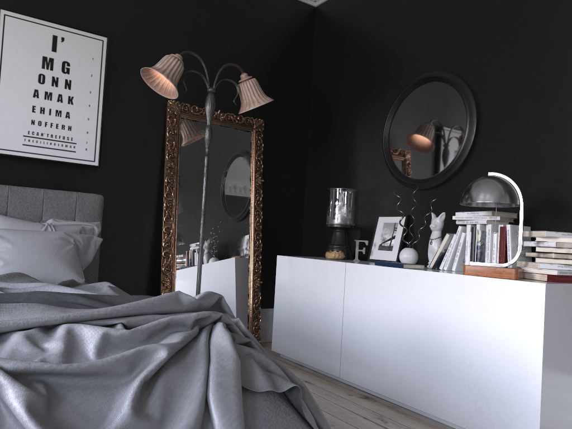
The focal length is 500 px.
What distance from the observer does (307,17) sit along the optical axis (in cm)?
523

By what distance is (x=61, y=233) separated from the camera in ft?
11.0

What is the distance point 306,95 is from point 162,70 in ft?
6.66

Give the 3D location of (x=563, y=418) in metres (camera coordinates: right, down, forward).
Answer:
(1.40, 0.98, 2.51)

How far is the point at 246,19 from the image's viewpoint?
4.81m

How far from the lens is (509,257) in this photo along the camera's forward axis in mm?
2894

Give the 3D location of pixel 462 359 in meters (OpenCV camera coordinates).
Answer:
(0.98, 0.75, 2.76)

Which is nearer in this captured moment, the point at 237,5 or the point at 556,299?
the point at 556,299

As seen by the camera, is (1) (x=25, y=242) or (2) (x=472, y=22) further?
(2) (x=472, y=22)

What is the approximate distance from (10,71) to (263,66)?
2257mm

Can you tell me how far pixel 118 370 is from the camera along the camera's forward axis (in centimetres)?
149

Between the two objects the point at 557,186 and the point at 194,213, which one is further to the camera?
the point at 194,213

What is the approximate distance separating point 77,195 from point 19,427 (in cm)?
278

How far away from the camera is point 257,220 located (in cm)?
474

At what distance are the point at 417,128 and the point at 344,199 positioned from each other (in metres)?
0.85

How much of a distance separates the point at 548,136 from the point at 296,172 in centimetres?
256

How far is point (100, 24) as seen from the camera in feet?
13.3

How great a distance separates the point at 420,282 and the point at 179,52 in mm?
2953

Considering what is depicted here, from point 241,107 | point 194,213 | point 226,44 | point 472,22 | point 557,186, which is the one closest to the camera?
point 557,186

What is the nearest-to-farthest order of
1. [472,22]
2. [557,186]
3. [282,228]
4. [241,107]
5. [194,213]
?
[557,186] → [472,22] → [241,107] → [194,213] → [282,228]

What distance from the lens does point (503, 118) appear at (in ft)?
11.1

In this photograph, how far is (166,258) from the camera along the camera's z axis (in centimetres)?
421

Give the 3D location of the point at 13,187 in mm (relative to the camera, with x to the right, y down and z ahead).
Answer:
(-1972, -263, 3578)
